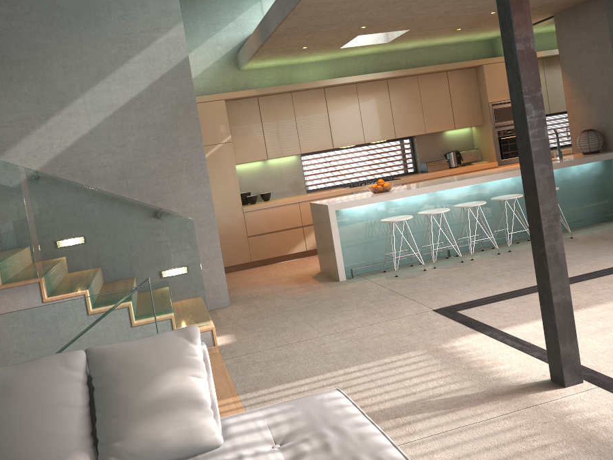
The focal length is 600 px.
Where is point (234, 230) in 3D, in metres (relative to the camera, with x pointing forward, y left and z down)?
(8.73, 1.04, 0.00)

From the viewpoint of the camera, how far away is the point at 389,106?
9.42m

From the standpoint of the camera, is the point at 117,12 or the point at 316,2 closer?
the point at 316,2

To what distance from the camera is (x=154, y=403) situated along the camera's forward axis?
2.43 m

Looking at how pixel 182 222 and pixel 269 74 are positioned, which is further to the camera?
pixel 269 74

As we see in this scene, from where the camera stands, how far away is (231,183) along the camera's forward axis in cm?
866

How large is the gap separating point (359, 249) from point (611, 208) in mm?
3571

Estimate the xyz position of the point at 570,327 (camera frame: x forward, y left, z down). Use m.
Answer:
(3.43, -1.47, 0.54)

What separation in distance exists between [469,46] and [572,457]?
858cm

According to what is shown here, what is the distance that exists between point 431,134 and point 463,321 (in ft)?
18.9

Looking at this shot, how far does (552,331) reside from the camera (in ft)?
11.3

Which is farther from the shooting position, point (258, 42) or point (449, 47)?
point (449, 47)

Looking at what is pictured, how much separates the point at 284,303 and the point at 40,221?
2601mm

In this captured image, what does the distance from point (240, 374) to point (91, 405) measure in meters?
2.02

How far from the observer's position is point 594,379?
3493mm

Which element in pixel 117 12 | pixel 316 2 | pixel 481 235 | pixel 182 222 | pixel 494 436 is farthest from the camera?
pixel 481 235

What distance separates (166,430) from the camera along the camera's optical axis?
2.42 m

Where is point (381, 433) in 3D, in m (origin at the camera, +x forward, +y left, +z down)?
(2.41, -0.29, 0.78)

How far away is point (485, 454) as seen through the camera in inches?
114

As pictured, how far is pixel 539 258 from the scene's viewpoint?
3421mm

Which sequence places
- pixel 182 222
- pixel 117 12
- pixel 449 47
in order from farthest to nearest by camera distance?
pixel 449 47 > pixel 117 12 > pixel 182 222

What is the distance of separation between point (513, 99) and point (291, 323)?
3.05 metres

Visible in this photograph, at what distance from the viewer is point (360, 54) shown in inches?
374
